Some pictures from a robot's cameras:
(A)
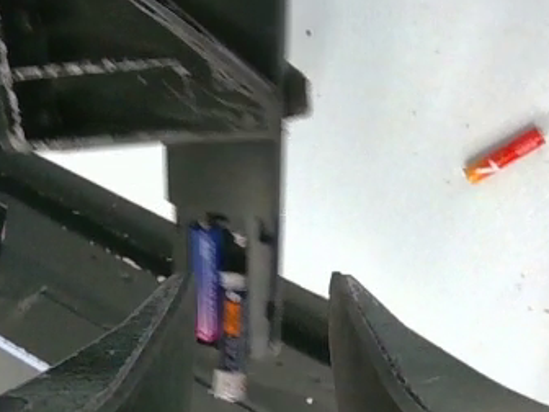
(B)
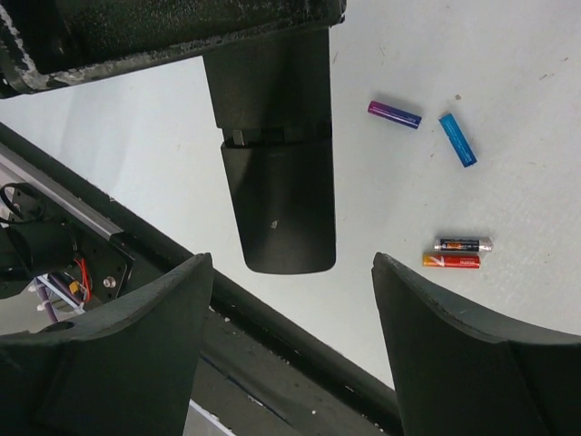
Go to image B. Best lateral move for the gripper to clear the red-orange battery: left.
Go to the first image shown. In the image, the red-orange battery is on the right.
